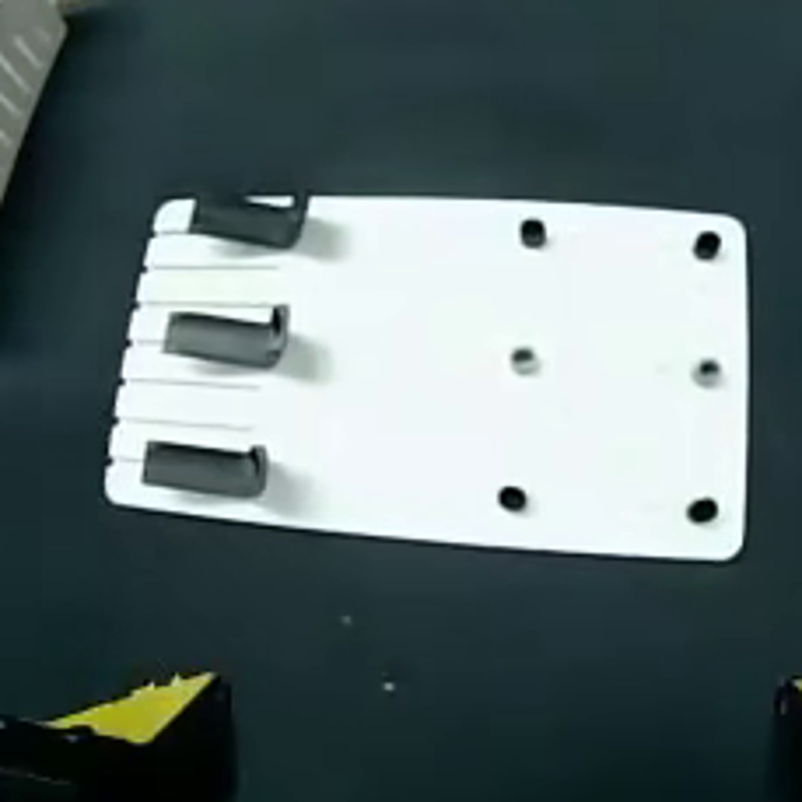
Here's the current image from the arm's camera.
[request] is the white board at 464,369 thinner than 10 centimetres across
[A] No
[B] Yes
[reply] A
